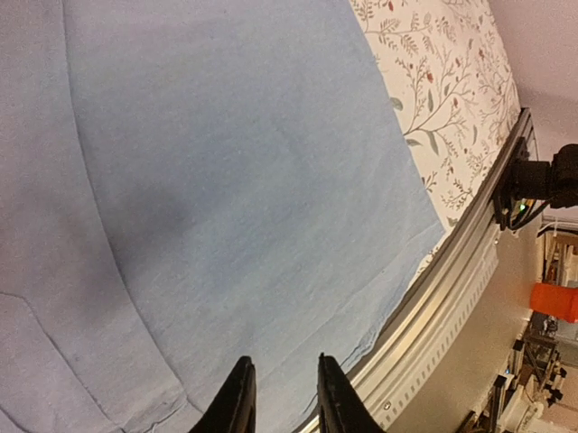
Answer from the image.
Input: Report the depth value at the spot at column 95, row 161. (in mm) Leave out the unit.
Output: 125
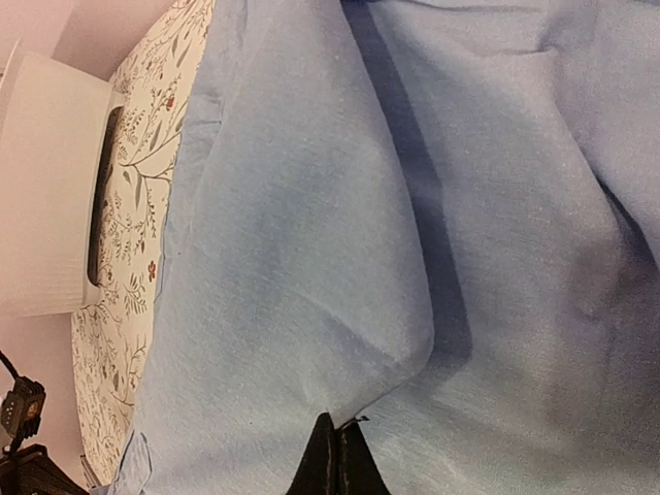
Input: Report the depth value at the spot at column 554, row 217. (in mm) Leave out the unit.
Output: 96
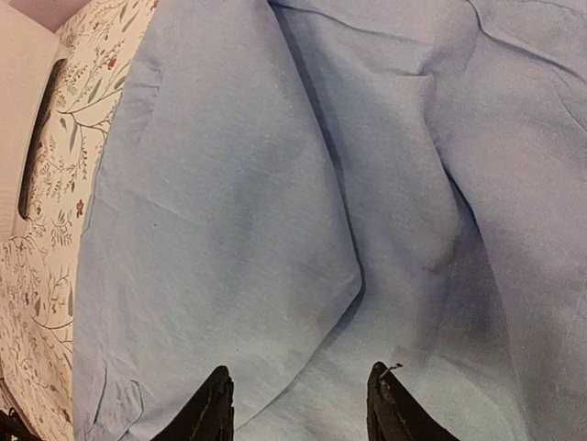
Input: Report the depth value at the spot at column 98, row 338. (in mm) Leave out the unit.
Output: 208
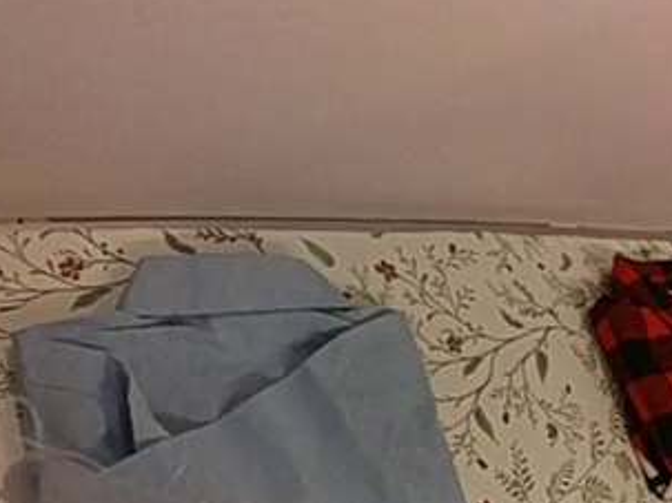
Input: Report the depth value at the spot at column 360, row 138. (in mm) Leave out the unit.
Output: 507
